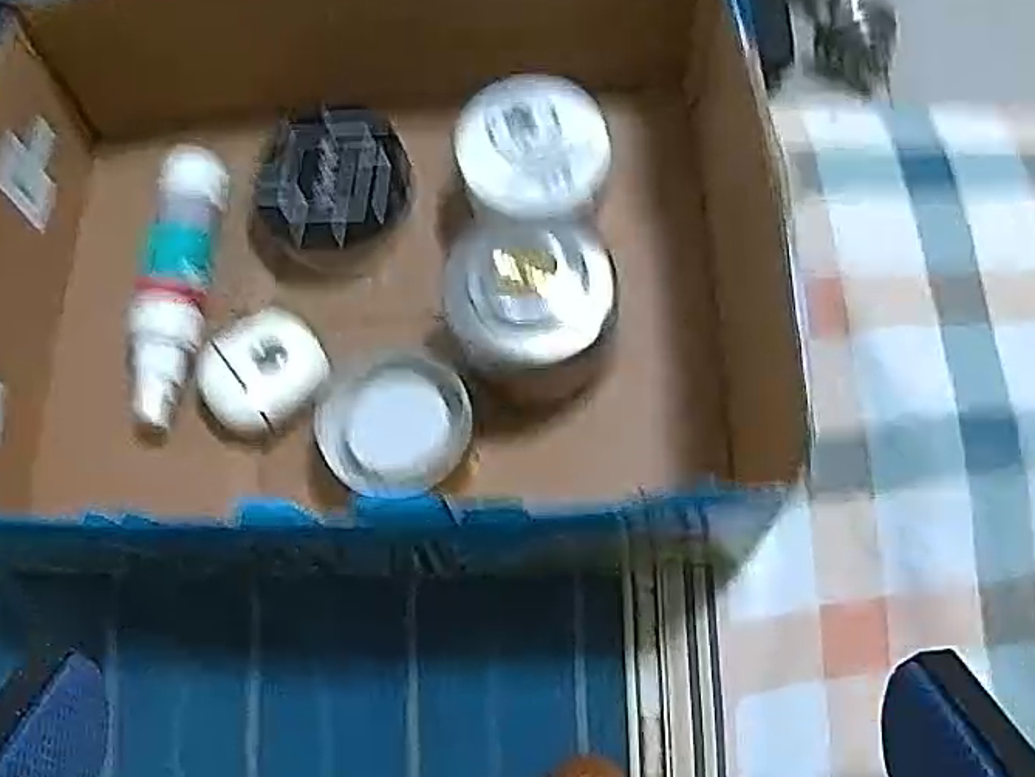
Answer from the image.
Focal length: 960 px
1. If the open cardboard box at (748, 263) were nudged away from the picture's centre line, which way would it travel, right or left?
right
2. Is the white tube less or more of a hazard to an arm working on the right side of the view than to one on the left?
less
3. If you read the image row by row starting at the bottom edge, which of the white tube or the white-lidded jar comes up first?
the white tube
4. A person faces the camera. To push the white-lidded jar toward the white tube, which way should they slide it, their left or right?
right
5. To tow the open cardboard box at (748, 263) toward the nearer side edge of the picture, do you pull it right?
yes
